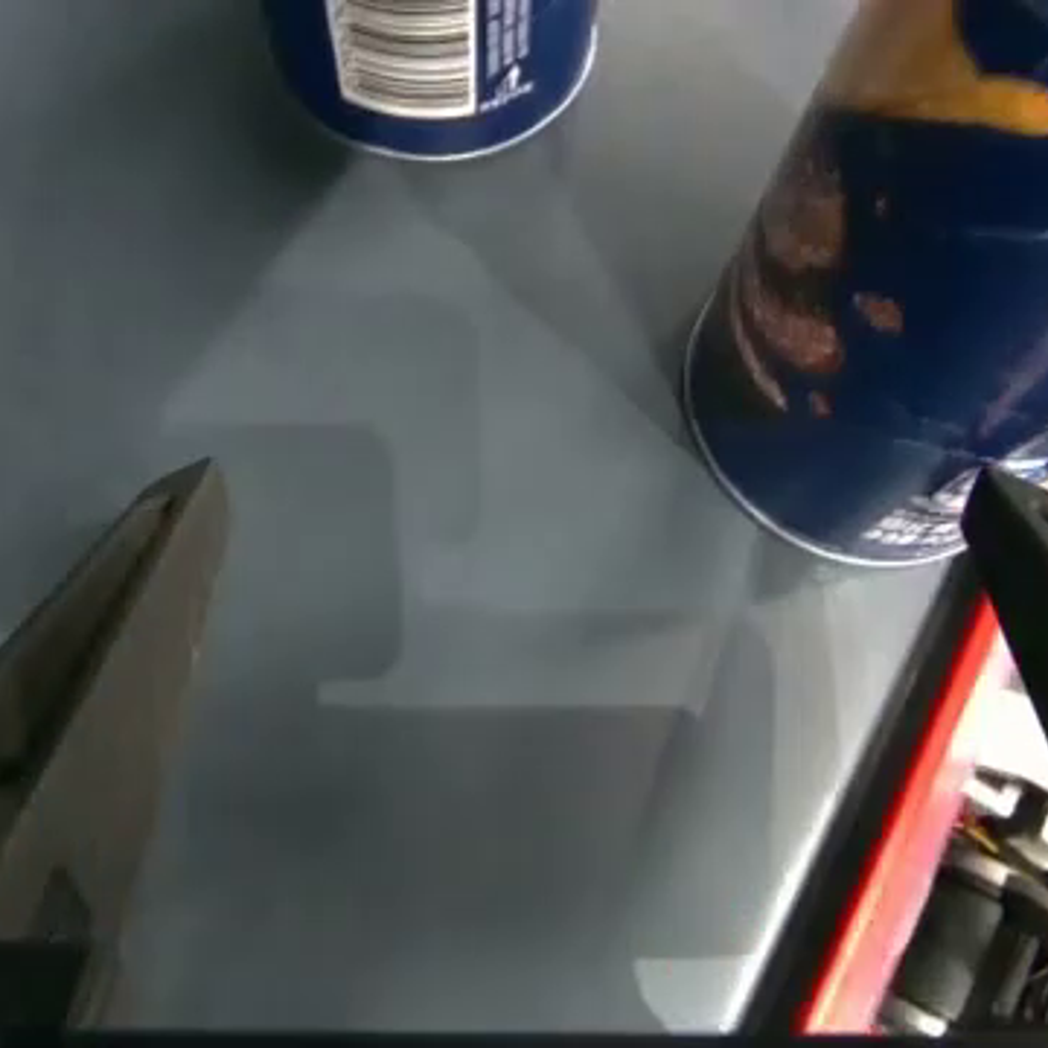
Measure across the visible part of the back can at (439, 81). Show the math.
Physical size ≈ 5.3 cm
Opposite edges: (289, 81), (583, 81)
Size in pixels = 583 - 289 = 294 px
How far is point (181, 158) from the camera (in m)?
0.185
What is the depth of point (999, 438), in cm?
12.1
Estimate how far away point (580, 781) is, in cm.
15.3
